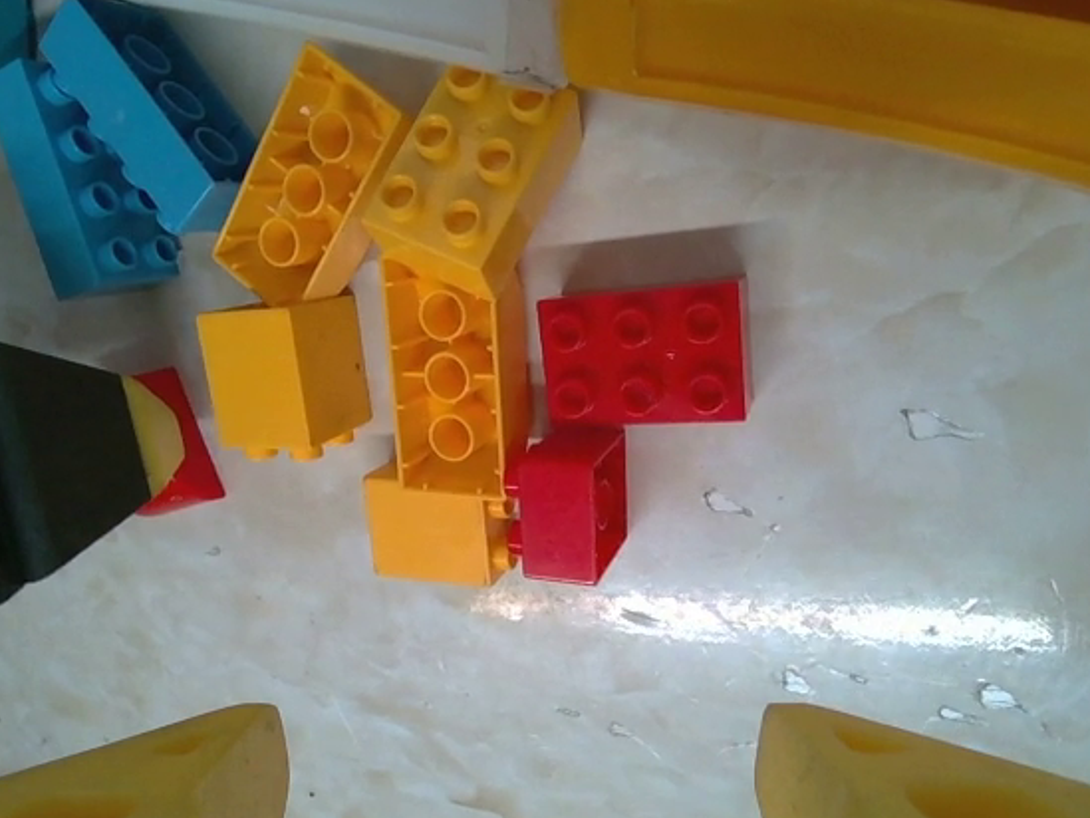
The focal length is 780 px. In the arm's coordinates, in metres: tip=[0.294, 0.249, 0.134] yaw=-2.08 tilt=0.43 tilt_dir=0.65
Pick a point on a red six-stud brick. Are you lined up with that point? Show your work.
Red six-stud brick: pixel (646, 350)
Going straight down, the gripper lands at: (705, 458)
Error right in the picture ≈ -0.012 m
Error up in the picture ≈ 0.031 m
Picture right, in the arm's axes = (cos(yaw), sin(yaw)) = (cos(-2.08), sin(-2.08)) = (-0.487, -0.873)
Picture up, in the arm's axes = (-sin(yaw), cos(yaw)) = (0.873, -0.487)
Move = error right × picture right + error up × picture up = -0.012 × (-0.487, -0.873) + 0.031 × (0.873, -0.487) = (0.033, -0.005) m
Goal = tip + move = (0.294, 0.249) + (0.033, -0.005) = (0.327, 0.244) m
Distance to move = √(0.033² + (-0.005)²) = 0.033 m
Lined up (within 0.02 m)? 0.033 ≥ 0.02, so no
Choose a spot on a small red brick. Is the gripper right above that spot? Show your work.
Small red brick: pixel (570, 505)
Going straight down, the gripper lands at: (705, 458)
Error right in the picture ≈ -0.026 m
Error up in the picture ≈ -0.005 m
Picture right, in the arm's axes = (cos(yaw), sin(yaw)) = (cos(-2.08), sin(-2.08)) = (-0.487, -0.873)
Picture up, in the arm's axes = (-sin(yaw), cos(yaw)) = (0.873, -0.487)
Move = error right × picture right + error up × picture up = -0.026 × (-0.487, -0.873) + (-0.005) × (0.873, -0.487) = (0.008, 0.025) m
Goal = tip + move = (0.294, 0.249) + (0.008, 0.025) = (0.302, 0.274) m
Distance to move = √(0.008² + 0.025²) = 0.026 m
Lined up (within 0.02 m)? 0.026 ≥ 0.02, so no
